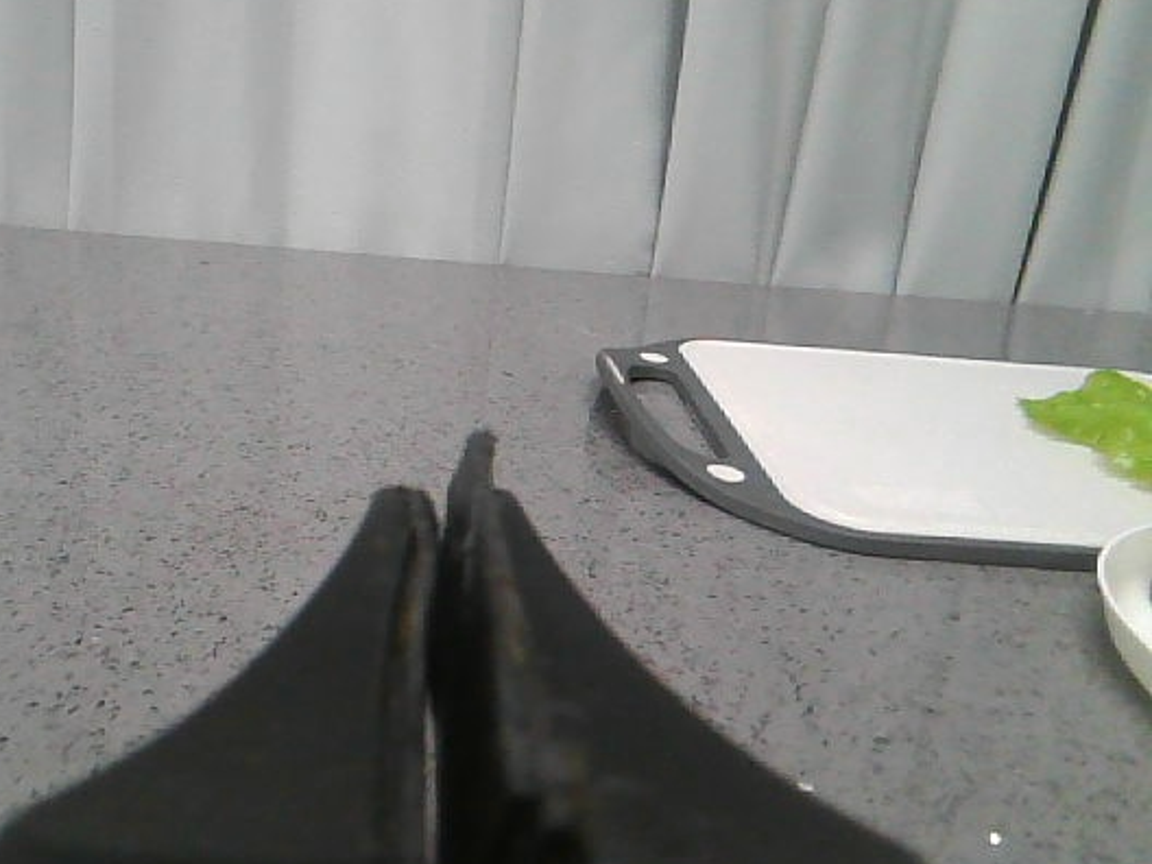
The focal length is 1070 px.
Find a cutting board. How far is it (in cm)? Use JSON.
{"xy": [858, 450], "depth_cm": 47.5}
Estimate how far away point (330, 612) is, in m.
0.091
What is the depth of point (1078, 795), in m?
0.273
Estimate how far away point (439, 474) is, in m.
0.428
